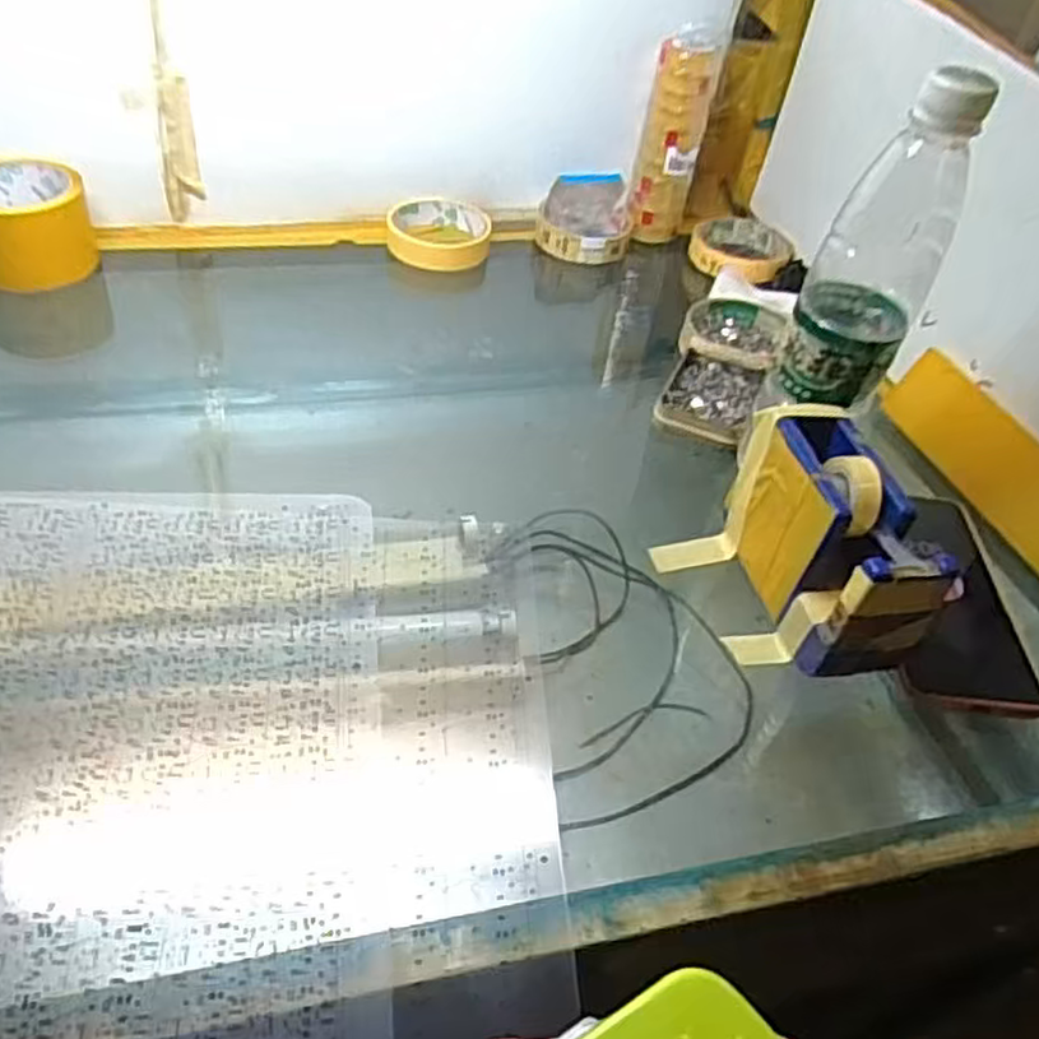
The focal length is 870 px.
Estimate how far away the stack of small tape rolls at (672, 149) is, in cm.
73.1
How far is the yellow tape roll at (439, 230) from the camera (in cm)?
74.1
